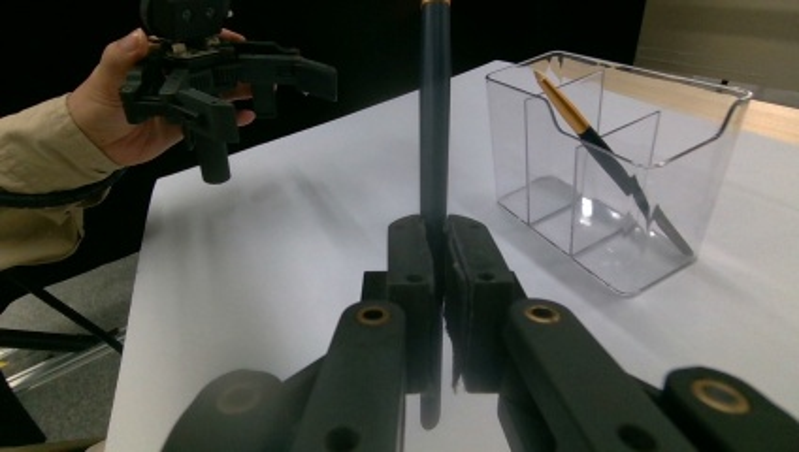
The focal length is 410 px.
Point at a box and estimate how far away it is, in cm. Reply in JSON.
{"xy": [617, 198], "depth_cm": 19.9}
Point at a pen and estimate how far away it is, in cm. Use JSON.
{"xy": [575, 119], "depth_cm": 20.1}
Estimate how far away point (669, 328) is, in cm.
20.7
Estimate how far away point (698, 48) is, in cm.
117.2
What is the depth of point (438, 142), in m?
0.09
